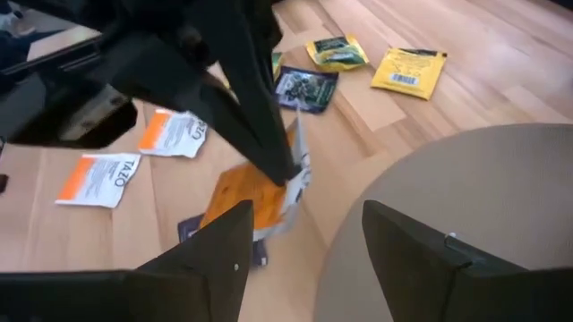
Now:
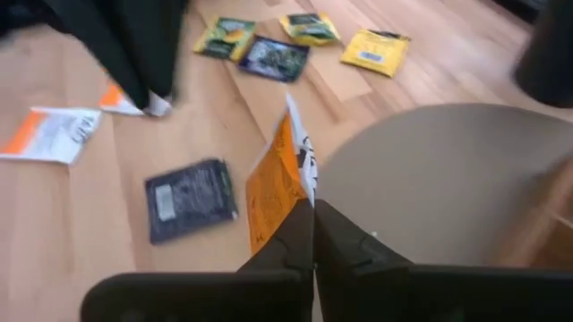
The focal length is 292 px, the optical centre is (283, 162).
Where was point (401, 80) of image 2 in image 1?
[439, 102]
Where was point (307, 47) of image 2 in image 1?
[335, 74]
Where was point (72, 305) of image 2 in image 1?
out of view
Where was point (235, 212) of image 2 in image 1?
[264, 258]
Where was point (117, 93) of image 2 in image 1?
[154, 135]
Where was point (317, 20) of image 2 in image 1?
[344, 43]
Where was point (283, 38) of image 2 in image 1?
[310, 66]
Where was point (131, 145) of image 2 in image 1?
[166, 188]
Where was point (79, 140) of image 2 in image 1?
[121, 184]
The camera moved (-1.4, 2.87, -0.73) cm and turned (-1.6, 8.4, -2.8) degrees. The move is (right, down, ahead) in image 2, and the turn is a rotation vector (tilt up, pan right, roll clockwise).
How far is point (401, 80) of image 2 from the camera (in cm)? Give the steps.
Same point in image 1: (439, 102)
Lens distortion: small
Corrected for the turn = (439, 102) rotated by (1.6, -8.4, 2.8) degrees = (391, 104)
Disparity in y = 104 - 80 = 24 px
Pixels from centre = 104 - 162 = -58 px
Depth = (focal length * move down - pixels from centre * move ahead) / disparity = (292 * 2.87 - (-58) * (-0.73)) / 24 = (838.04 - 42.34) / 24 = 795.7 / 24 = 33.2 cm
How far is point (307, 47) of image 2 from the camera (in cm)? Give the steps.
Same point in image 1: (335, 74)
Lens distortion: small
Corrected for the turn = (335, 74) rotated by (1.6, -8.4, 2.8) degrees = (296, 68)
Disparity in y = 68 - 47 = 21 px
Pixels from centre = 68 - 162 = -94 px
Depth = (focal length * move down - pixels from centre * move ahead) / disparity = (292 * 2.87 - (-94) * (-0.73)) / 21 = (838.04 - 68.62) / 21 = 769.42 / 21 = 36.6 cm
